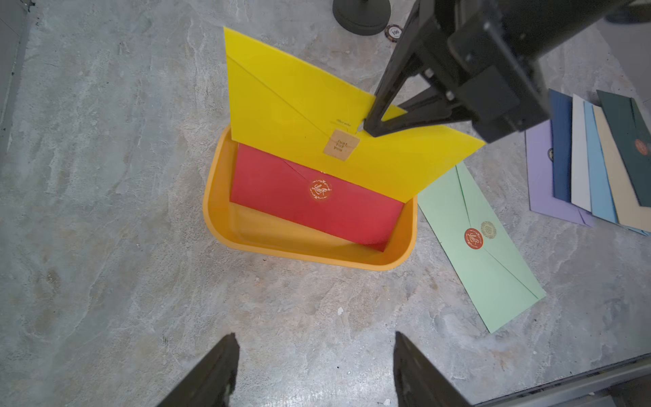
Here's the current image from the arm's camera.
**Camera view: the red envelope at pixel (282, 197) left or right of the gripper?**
Left, I think.

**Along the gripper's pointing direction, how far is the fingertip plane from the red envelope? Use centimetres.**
Looks like 20.2 centimeters.

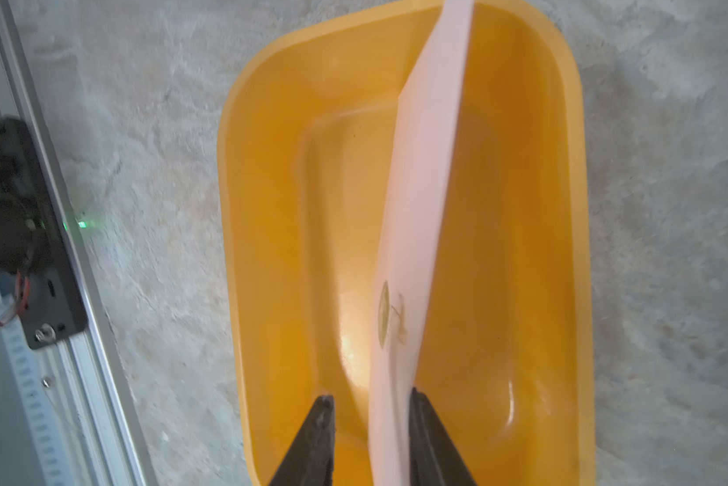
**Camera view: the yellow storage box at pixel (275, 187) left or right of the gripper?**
Left, I think.

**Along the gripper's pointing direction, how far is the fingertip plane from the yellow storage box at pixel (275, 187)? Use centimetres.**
Looks like 12.8 centimeters.

